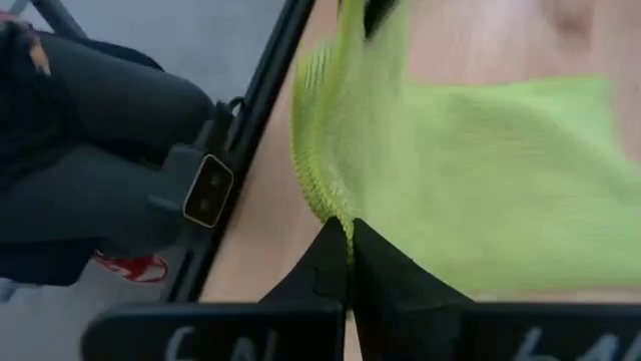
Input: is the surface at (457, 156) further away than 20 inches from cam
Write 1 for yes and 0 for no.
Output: 0
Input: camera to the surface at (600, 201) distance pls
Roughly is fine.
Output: 22 centimeters
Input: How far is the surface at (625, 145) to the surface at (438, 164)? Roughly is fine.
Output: 13 centimeters
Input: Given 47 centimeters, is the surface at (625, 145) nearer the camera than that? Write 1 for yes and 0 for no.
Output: 1
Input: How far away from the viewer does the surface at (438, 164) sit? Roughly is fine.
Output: 24 centimeters
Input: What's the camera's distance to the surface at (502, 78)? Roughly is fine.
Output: 25 centimeters
